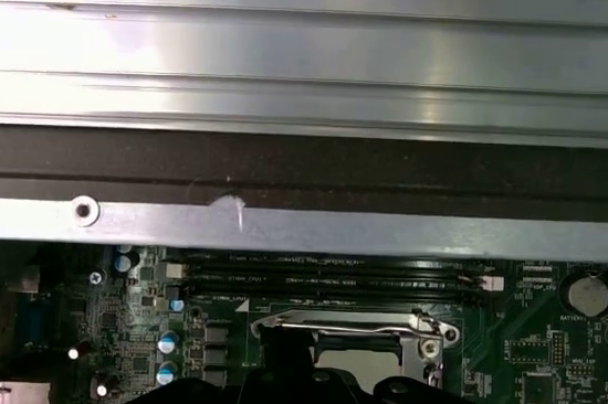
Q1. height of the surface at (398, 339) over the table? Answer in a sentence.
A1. It's 45 millimeters up.

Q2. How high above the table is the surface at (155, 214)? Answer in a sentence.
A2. It's 183 millimeters up.

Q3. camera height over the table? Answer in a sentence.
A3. It's 252 millimeters up.

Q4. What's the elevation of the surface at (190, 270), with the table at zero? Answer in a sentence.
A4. Its height is 44 millimeters.

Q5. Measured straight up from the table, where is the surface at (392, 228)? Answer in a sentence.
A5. Its height is 182 millimeters.

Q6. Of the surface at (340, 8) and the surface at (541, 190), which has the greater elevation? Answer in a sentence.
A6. It's the surface at (541, 190).

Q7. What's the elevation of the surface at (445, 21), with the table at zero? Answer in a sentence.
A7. It's 0 millimeters up.

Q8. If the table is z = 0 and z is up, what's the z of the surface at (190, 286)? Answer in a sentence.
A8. It's 42 millimeters up.

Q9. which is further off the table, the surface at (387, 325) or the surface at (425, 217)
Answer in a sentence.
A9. The surface at (425, 217) is higher.

